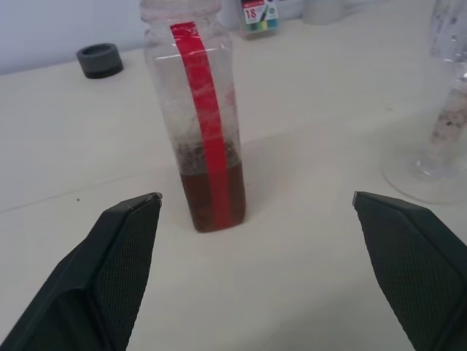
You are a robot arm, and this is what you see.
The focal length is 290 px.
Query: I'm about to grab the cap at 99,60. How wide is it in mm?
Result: 62
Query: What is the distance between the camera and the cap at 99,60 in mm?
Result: 453
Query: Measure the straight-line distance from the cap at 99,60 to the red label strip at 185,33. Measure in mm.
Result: 382
